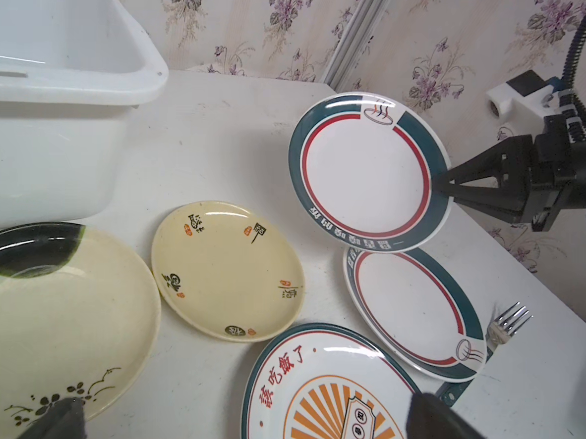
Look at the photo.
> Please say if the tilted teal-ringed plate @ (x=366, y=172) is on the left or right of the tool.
Right
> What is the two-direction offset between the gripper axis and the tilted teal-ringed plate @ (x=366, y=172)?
13.2 cm right; 2.9 cm down
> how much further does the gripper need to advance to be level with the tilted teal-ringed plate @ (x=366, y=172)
28.5 cm
